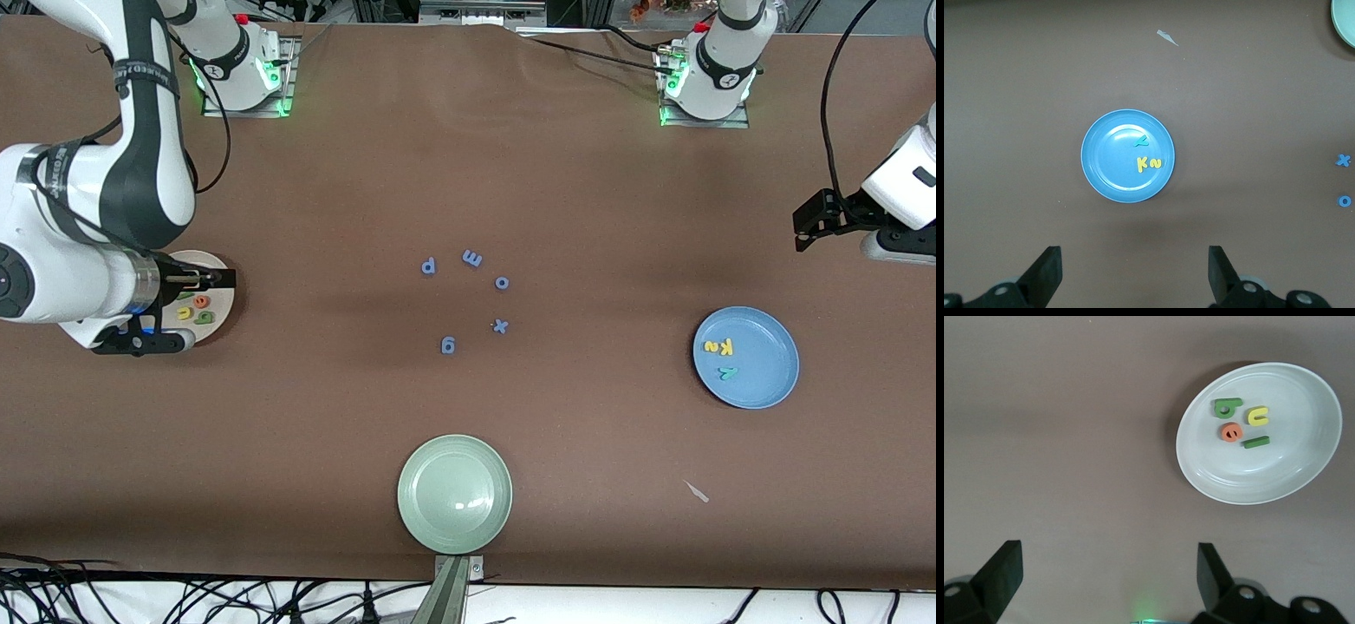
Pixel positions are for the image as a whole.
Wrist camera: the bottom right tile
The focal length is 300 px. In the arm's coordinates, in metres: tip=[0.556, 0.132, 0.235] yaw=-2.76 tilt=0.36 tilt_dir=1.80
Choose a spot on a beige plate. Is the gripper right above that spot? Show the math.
Beige plate: pixel (1300, 477)
Going straight down, the gripper lands at: (1132, 401)
Offset right in the image ≈ 0.226 m
Offset up in the image ≈ -0.099 m
Image right, in the arm's axes = (cos(yaw), sin(yaw)) = (cos(-2.76), sin(-2.76)) = (-0.928, -0.372)
Image up, in the arm's axes = (-sin(yaw), cos(yaw)) = (0.372, -0.928)
Move = offset right × image right + offset up × image up = 0.226 × (-0.928, -0.372) + (-0.099) × (0.372, -0.928) = (-0.247, 0.008) m
Target = tip + move = (0.556, 0.132) + (-0.247, 0.008) = (0.309, 0.140) m
Length of the move = √((-0.247)² + 0.008²) = 0.247 m
Lined up (within 0.02 m)? 0.247 ≥ 0.02, so no
